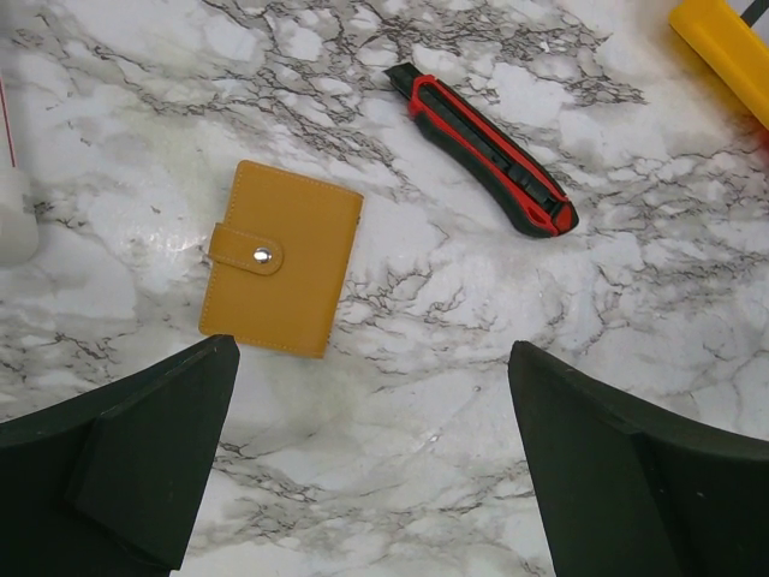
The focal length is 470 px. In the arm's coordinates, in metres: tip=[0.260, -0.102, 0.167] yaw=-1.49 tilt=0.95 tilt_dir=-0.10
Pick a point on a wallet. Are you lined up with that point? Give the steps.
Wallet: pixel (281, 245)
Where the gripper would land if it went straight down: (323, 336)
Error right in the picture ≈ -0.025 m
Error up in the picture ≈ 0.053 m
Picture right, in the arm's axes = (cos(yaw), sin(yaw)) = (cos(-1.49), sin(-1.49)) = (0.081, -0.997)
Picture up, in the arm's axes = (-sin(yaw), cos(yaw)) = (0.997, 0.081)
Move = error right × picture right + error up × picture up = -0.025 × (0.081, -0.997) + 0.053 × (0.997, 0.081) = (0.051, 0.029) m
Target = tip + move = (0.260, -0.102) + (0.051, 0.029) = (0.311, -0.073) m
Length of the move = √(0.051² + 0.029²) = 0.059 m
Lined up (within 0.02 m)? 0.059 ≥ 0.02, so no
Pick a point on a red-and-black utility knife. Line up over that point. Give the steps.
Red-and-black utility knife: pixel (535, 203)
Where the gripper would land if it went straight down: (323, 336)
Error right in the picture ≈ 0.140 m
Error up in the picture ≈ 0.086 m
Picture right, in the arm's axes = (cos(yaw), sin(yaw)) = (cos(-1.49), sin(-1.49)) = (0.081, -0.997)
Picture up, in the arm's axes = (-sin(yaw), cos(yaw)) = (0.997, 0.081)
Move = error right × picture right + error up × picture up = 0.140 × (0.081, -0.997) + 0.086 × (0.997, 0.081) = (0.097, -0.133) m
Target = tip + move = (0.260, -0.102) + (0.097, -0.133) = (0.357, -0.235) m
Length of the move = √(0.097² + (-0.133)²) = 0.165 m
Already lined up (within 0.02 m)? 0.165 ≥ 0.02, so no
